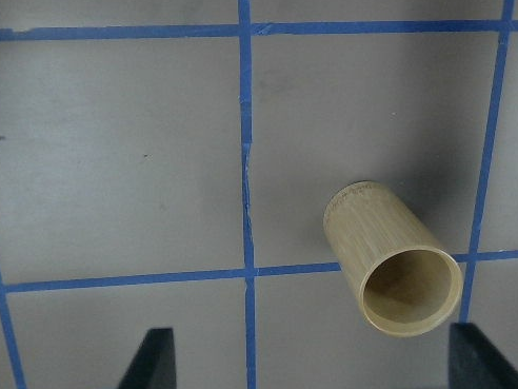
Input: For alignment with the cylinder near 404,283, what lateral step should the arm take in millimetres? Positive means right.
Output: 106
Input: How far is the cylinder near 404,283 from me, looking through this camera in millimetres?
Output: 439
